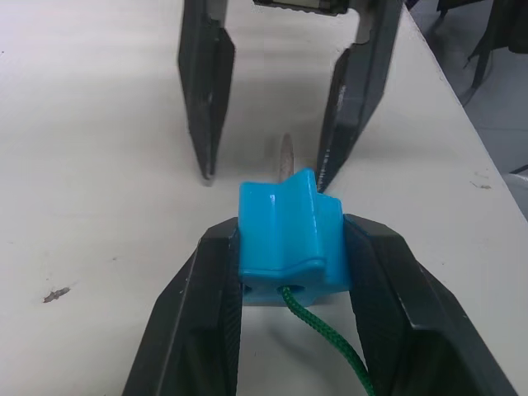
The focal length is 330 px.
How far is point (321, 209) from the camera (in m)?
0.09
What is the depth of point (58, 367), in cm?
8.6
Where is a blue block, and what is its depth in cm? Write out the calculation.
Pixel: (288, 236)
Endpoints: (241, 244), (343, 232)
Apparent span = sqrt((343 - 241)^2 + (244 - 232)^2) = 103 px
True span ≈ 2.9 cm
Distance = focal length * true span / apparent span = 330 * 2.9 / 103 = 9.3 cm
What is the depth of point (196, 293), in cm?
6.4
